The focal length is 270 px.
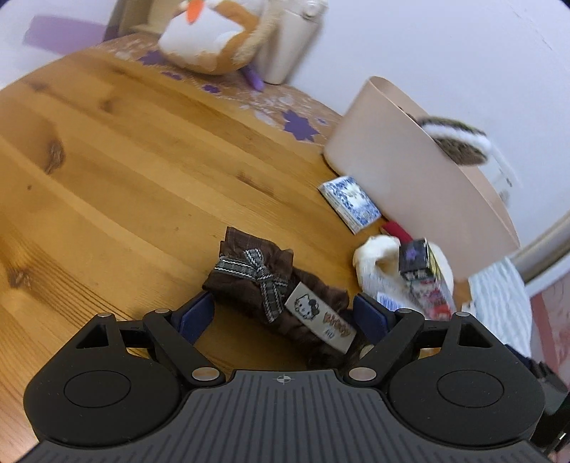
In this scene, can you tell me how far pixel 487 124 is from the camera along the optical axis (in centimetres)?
38.6

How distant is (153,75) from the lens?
0.274 metres

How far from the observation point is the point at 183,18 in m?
0.238

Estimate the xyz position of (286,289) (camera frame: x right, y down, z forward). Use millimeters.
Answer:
(2, 29, 138)

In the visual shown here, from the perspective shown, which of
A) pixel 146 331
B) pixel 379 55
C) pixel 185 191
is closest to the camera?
pixel 146 331

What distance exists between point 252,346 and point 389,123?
0.784 ft

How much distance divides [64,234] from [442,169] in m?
0.331

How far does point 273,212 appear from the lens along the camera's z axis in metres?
0.234

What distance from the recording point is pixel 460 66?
0.332 metres

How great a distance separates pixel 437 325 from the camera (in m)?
0.086

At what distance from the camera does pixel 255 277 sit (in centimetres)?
13.5

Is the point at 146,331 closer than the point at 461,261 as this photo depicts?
Yes

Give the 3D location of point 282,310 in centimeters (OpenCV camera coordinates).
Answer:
(-0.1, 3.9, 13.3)

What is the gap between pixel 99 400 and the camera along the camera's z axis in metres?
0.042

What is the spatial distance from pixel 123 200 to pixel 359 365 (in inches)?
7.19

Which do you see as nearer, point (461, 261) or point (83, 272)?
point (83, 272)

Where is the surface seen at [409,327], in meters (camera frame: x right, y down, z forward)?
(0.045, 0.033, 0.083)

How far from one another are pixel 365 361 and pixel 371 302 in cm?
5.9

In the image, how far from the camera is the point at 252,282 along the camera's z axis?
0.133 m

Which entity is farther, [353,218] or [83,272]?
[353,218]

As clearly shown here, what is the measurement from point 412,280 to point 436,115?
1.352 feet

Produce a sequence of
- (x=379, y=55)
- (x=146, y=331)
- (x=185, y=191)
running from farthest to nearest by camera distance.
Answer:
(x=379, y=55) > (x=185, y=191) > (x=146, y=331)

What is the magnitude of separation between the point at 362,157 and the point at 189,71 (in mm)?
272
